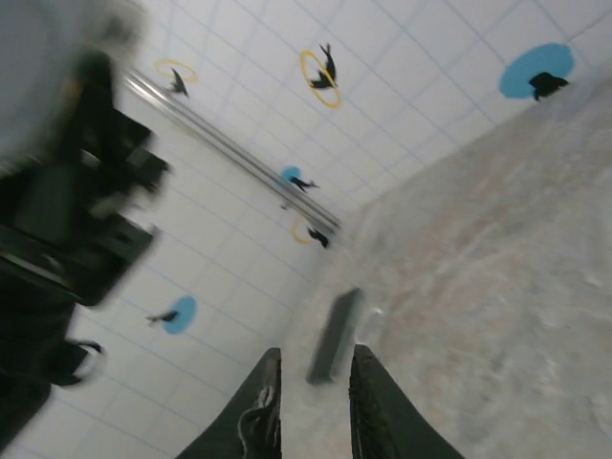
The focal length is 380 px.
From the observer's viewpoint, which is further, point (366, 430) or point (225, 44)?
point (225, 44)

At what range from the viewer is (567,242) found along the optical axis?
303 mm

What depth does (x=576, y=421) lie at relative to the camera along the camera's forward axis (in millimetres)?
220

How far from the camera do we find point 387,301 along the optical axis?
0.490 metres

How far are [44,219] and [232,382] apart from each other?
27.35 inches

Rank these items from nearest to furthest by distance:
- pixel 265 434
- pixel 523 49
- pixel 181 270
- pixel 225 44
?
1. pixel 265 434
2. pixel 523 49
3. pixel 225 44
4. pixel 181 270

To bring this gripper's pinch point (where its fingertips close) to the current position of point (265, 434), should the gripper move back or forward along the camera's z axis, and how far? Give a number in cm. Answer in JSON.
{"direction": "back", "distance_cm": 2.6}

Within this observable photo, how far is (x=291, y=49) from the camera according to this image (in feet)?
1.991

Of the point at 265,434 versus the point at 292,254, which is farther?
the point at 292,254

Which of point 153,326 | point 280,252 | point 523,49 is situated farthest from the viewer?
point 280,252

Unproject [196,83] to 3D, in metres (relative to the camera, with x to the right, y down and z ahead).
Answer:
(-0.237, -0.306, 0.779)

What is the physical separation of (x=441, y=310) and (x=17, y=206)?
14.17 inches

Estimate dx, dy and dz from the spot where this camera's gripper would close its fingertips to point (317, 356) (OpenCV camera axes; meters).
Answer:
(0.010, 0.149, 0.451)

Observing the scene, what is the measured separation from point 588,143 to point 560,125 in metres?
0.062

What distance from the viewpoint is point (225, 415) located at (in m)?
0.062

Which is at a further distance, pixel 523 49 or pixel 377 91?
pixel 377 91

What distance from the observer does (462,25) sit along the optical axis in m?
0.461

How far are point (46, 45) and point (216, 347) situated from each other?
0.721 meters

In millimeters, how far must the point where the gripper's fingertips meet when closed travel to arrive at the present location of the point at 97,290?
126

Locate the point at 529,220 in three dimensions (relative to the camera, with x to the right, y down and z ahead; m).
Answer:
(0.211, -0.009, 0.356)

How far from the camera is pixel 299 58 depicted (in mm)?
615

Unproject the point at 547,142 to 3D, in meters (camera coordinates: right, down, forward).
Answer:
(0.261, -0.097, 0.407)

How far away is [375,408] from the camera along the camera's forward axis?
0.064 meters

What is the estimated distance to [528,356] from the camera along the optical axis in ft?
0.890

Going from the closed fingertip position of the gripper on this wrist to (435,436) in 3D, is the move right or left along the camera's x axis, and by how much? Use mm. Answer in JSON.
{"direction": "right", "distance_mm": 17}

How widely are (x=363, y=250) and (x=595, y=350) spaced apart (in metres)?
0.447

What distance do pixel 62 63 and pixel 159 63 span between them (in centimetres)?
73.7
